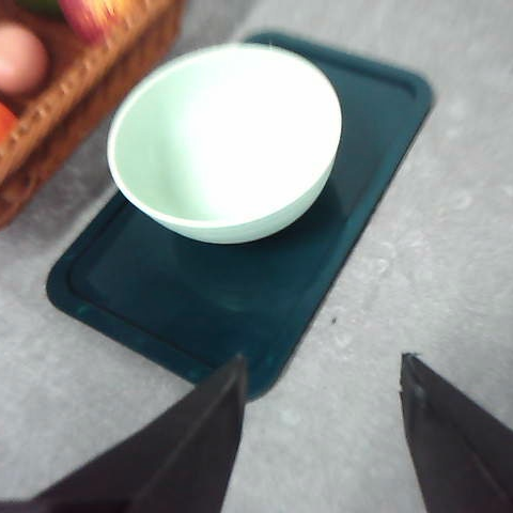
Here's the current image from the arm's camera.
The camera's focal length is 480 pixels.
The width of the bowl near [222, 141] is 13.4 centimetres.
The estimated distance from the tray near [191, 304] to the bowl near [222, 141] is 11.4 centimetres.
